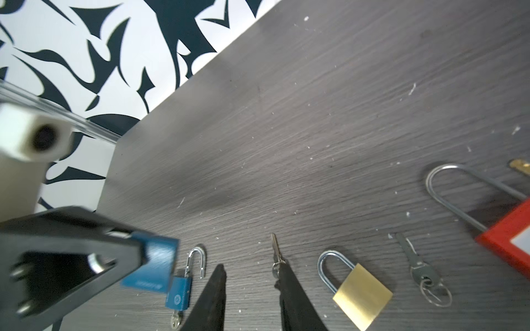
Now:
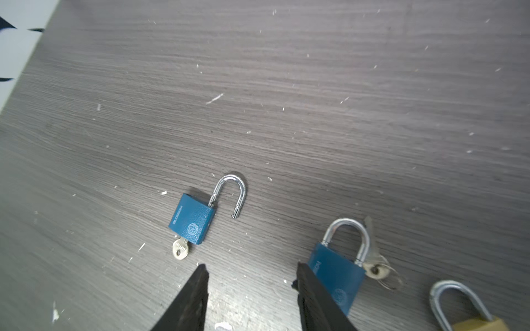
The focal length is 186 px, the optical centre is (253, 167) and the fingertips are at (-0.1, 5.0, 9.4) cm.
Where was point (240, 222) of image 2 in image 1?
[207, 279]
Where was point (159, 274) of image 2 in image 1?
out of view
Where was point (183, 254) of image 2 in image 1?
[177, 323]
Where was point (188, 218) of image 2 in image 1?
[174, 293]
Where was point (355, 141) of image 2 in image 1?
[254, 186]
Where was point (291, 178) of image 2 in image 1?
[228, 231]
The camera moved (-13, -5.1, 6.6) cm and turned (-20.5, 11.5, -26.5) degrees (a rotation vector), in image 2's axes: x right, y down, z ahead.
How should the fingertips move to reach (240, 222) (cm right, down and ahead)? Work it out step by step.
In image 1: (207, 279)
Lens distortion: small
Without the rotation = (207, 279) rotated by (20.5, -11.5, 26.5) degrees = (143, 171)
Shift in x = 143 - 240 = -97 px
Pixels from centre = 143 - 253 = -110 px
Depth = (focal length * move right - pixels from centre * move ahead) / shift = (186 * (-13) - (-110) * 6.6) / (-97) = (-2418 - (-726)) / (-97) = -1692 / (-97) = 17.4 cm
Right of the camera ≈ -1.2 cm
Down from the camera ≈ 4.8 cm
Offset = (right, down, depth) - fingertips = (-1.2, 4.8, 17.4) - (-0.1, 5.0, 9.4) = (-1.1, -0.2, 8.0) cm
If I closed now, would that point be between the fingertips? no
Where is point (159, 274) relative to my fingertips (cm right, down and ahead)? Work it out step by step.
In image 1: out of view, so can't triangulate
Estimated depth ≈ 18.8 cm
Right of the camera ≈ -9.4 cm
Down from the camera ≈ 10.1 cm
Offset = (right, down, depth) - fingertips = (-9.4, 10.1, 18.8) - (-0.1, 5.0, 9.4) = (-9.3, 5.1, 9.4) cm
If I closed now, would that point be between the fingertips? no
